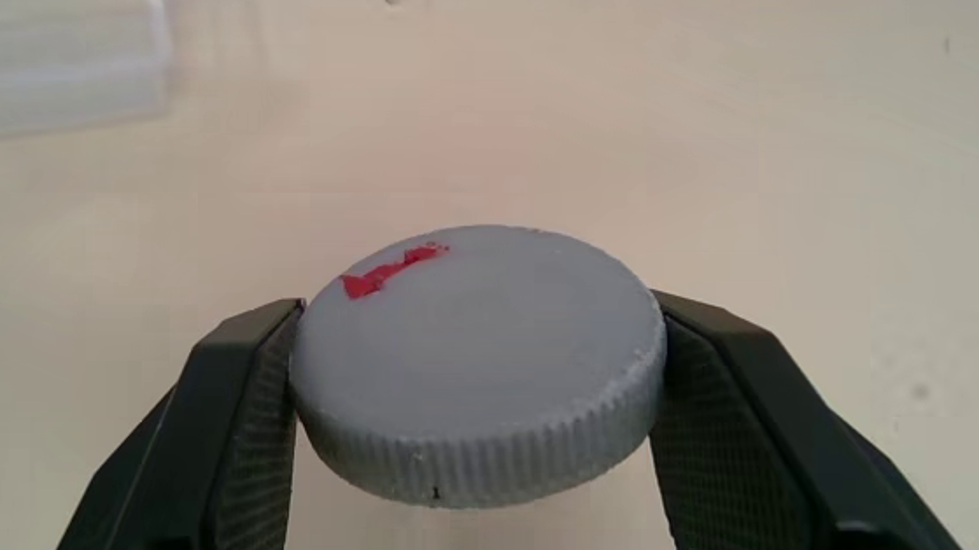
Operator: Checking: how far is the grey lid from my camera right now?
a: 11.3 cm b: 8.0 cm
Robot: b: 8.0 cm
Operator: Checking: how far is the red strip from my camera right now?
a: 10.0 cm b: 17.9 cm c: 5.7 cm
Robot: a: 10.0 cm
Operator: narrower than 2 cm, the grey lid?
a: Yes b: No
Robot: b: No
Operator: How far from the grey lid at pixel (485, 372) is the red strip at pixel (358, 286)?
a: 0.9 cm b: 1.6 cm c: 2.8 cm d: 4.9 cm
Robot: c: 2.8 cm
